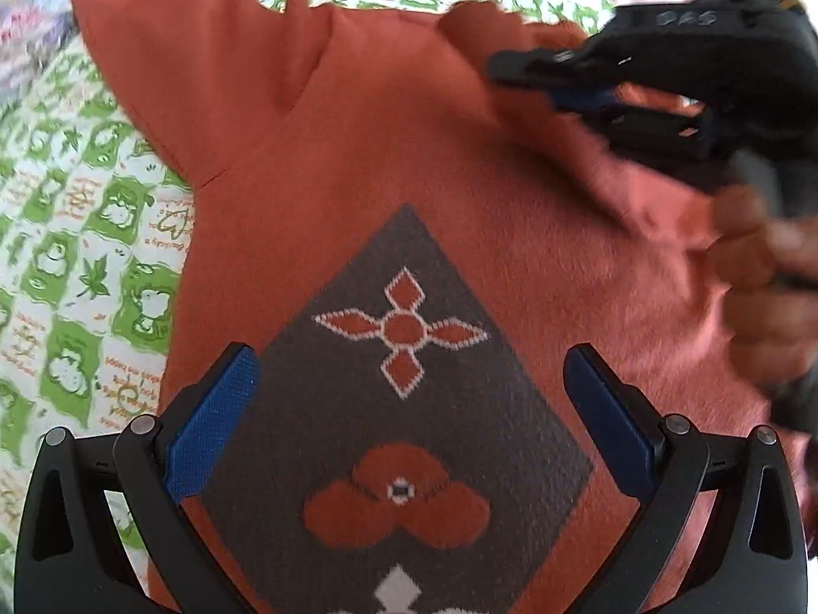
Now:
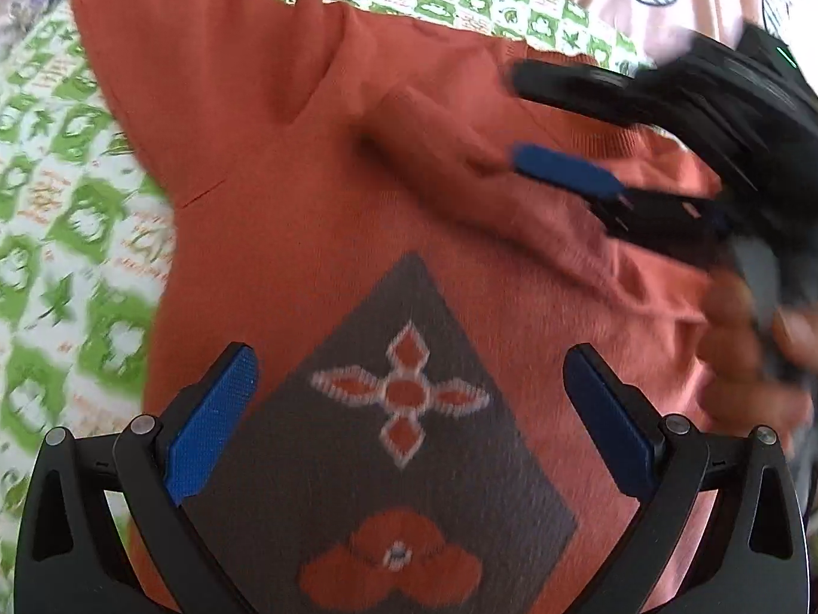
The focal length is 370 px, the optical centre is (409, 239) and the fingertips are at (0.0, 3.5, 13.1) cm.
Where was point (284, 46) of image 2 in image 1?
[280, 50]
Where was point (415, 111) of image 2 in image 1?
[404, 93]
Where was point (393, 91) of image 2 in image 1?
[383, 77]
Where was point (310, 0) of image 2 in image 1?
[297, 8]
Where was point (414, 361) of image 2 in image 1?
[409, 302]
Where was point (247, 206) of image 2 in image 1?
[255, 182]
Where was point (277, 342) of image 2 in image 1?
[282, 292]
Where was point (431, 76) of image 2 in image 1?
[418, 61]
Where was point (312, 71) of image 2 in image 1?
[305, 68]
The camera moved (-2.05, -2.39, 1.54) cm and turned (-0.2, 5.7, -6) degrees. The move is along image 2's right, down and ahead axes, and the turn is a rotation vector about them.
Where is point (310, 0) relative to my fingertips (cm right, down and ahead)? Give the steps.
Same point in image 1: (297, 8)
Lens distortion: large, but it mostly cancels out here
Corrected for the turn = (297, 8) rotated by (0.2, -5.7, 6) degrees = (281, -14)
Disparity in x = 281 − 310 = -29 px
Pixels from centre = 281 − 409 = -128 px
Depth = (focal length × move right − pixels from centre × move ahead) ÷ disparity = (370 × (-2.05) − (-128) × 1.54) ÷ (-29) = (-758.5 − (-197.12)) ÷ (-29) = -561.38 ÷ (-29) = 19.4 cm
Right of the camera ≈ -6.3 cm
Down from the camera ≈ -15.2 cm
Offset = (right, down, depth) − fingertips = (-6.3, -15.2, 19.4) − (0.0, 3.5, 13.1) = (-6.3, -18.7, 6.3) cm
Between the fingers? no
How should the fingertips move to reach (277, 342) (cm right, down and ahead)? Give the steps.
Same point in image 1: (282, 292)
Lens distortion: too large to triangulate
Depth by eye ≈ 13.0 cm
Right of the camera ≈ -5.0 cm
Down from the camera ≈ 3.9 cm
Offset = (right, down, depth) − fingertips = (-5.0, 3.9, 13.0) − (0.0, 3.5, 13.1) = (-5.0, 0.4, -0.1) cm
Between the fingers? maybe
